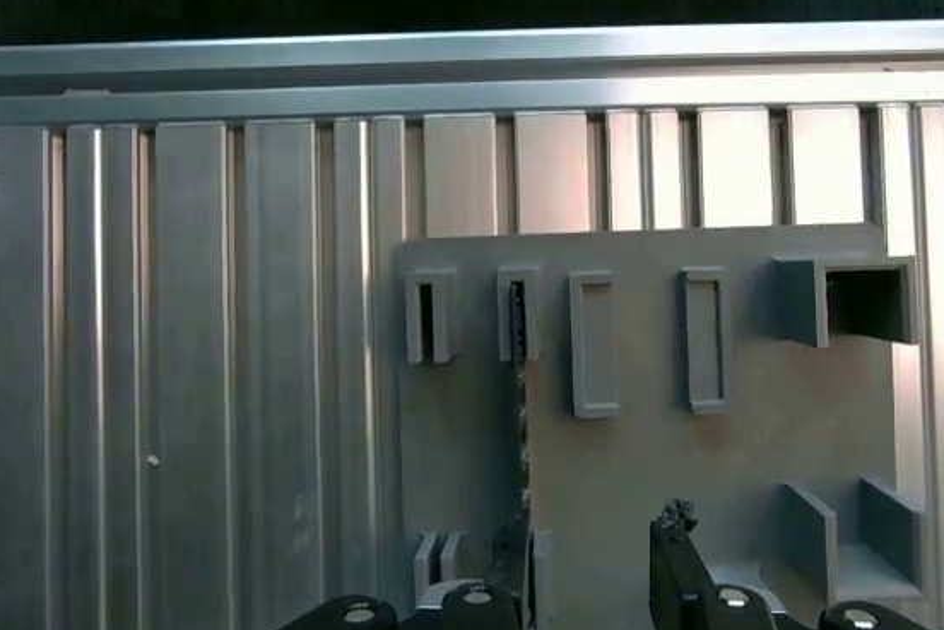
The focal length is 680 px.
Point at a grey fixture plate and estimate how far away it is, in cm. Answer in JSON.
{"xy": [625, 442], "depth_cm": 28.5}
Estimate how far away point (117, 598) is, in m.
0.29
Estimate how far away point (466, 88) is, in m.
0.29
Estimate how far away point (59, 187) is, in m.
0.30
